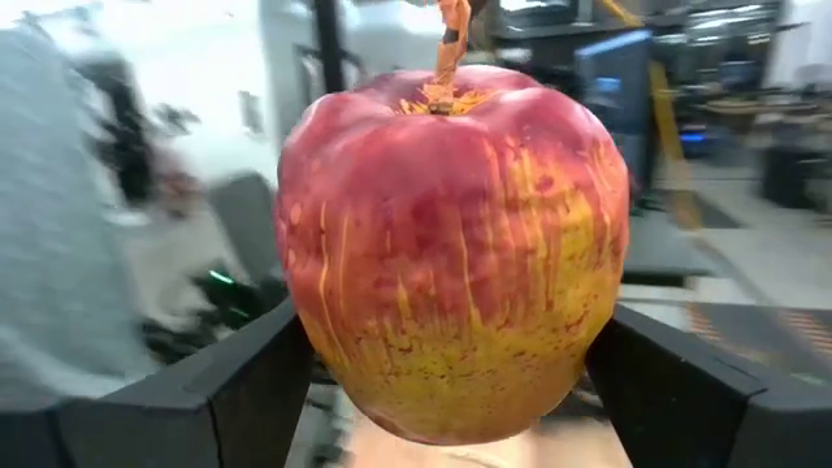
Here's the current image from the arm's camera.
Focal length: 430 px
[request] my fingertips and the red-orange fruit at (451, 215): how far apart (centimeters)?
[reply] 4.7 cm.
